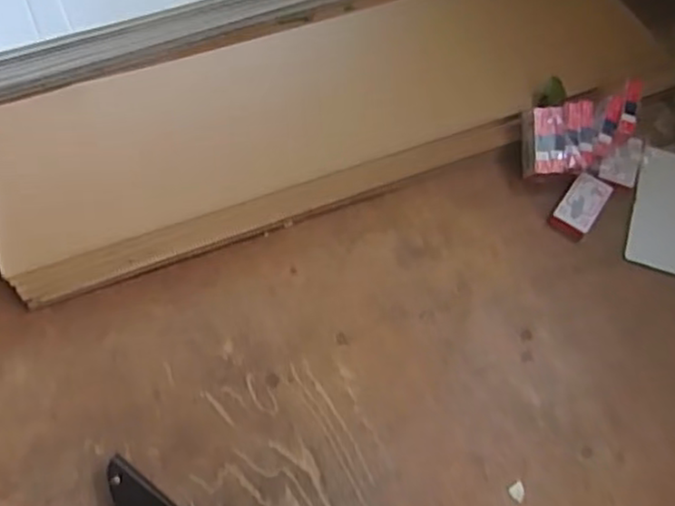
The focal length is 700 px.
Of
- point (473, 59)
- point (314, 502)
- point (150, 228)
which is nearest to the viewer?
point (314, 502)

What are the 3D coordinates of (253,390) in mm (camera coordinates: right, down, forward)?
(-72, 119, 607)

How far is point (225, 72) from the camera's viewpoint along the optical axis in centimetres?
73.4

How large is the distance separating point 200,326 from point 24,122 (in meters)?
0.290

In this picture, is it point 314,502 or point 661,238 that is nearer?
point 314,502

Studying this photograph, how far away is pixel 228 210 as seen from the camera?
66.4cm

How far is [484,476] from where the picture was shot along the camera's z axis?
58.2 centimetres

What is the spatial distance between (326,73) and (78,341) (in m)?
0.365

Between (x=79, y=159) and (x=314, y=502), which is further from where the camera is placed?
(x=79, y=159)

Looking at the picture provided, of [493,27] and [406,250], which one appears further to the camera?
[493,27]

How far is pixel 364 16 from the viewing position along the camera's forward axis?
0.790m

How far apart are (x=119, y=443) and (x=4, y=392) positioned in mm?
110

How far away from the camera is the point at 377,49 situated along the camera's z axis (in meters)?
0.761

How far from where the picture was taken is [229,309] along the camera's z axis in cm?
64.4

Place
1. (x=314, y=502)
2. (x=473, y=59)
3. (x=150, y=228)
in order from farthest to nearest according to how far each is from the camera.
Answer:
(x=473, y=59) → (x=150, y=228) → (x=314, y=502)

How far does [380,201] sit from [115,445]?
13.09 inches

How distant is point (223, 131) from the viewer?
702mm

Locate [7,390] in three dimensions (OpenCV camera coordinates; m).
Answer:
(-0.281, 0.117, 0.601)

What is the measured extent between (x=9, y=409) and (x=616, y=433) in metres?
0.516

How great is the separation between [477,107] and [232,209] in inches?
11.13

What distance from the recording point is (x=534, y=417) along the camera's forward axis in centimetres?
59.8

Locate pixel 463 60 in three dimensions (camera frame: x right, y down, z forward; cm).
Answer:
(13.9, -21.3, 76.9)

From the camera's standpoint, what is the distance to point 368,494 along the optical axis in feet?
1.885
